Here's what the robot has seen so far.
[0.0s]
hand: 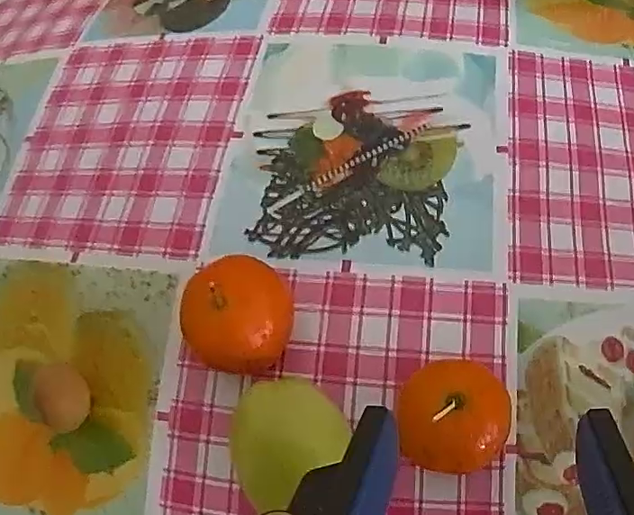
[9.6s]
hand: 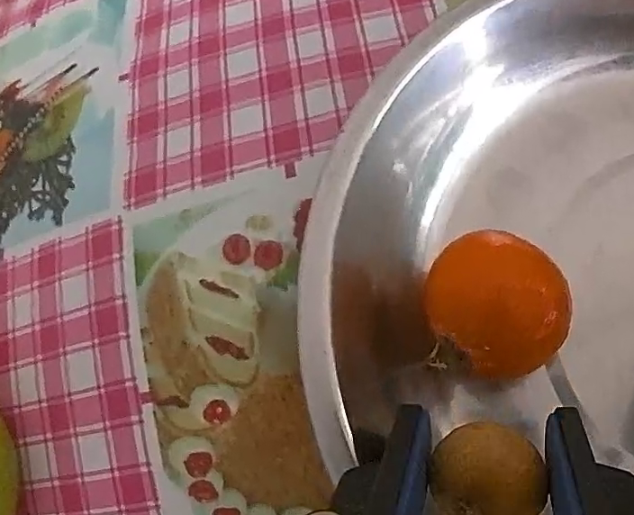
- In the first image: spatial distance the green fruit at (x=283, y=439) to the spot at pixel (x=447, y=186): 4.7 inches
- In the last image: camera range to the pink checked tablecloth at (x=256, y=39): 7.7 inches
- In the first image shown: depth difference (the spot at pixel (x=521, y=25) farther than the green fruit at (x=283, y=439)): 3.8 inches
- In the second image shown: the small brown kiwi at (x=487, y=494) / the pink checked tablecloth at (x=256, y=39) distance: 6.7 inches
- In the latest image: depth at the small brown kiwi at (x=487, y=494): 3.7 inches
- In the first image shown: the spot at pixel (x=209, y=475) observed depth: 7.2 inches
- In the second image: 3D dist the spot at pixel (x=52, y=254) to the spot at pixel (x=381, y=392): 5.1 inches
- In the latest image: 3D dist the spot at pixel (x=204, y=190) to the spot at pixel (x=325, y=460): 3.9 inches
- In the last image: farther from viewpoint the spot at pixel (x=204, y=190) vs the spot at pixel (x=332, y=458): The spot at pixel (x=204, y=190)
